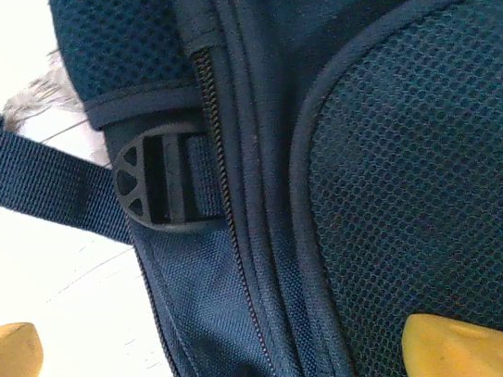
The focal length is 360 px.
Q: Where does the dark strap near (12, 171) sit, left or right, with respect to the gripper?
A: left
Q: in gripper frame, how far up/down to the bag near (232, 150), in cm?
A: 4.3 up
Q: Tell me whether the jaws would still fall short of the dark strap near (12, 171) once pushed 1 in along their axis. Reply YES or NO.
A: YES
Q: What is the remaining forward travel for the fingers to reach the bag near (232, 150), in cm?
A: 2.1
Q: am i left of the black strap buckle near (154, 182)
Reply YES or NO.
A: NO
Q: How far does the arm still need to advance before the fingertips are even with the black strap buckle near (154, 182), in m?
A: 0.027
